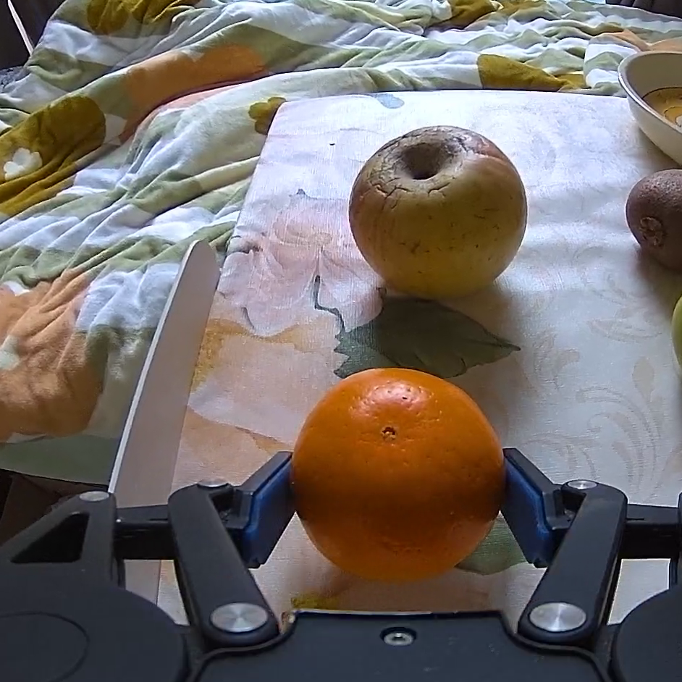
If I flick the kiwi sideways toward whichever left-or-right border of the image is farthest, does it go right or left? -> left
Excluding the object nearer the right edge of the view, which one remains, the kiwi or the wrinkled yellow apple? -> the wrinkled yellow apple
Would the orange at pixel <396, 472> lead if the wrinkled yellow apple and the orange at pixel <396, 472> got reeled in toward the camera together? -> yes
Using a heat-style depth colormap where near is light and far is dark, would the orange at pixel <396, 472> or the kiwi be the darker patch? Answer the kiwi or the orange at pixel <396, 472>. -> the kiwi
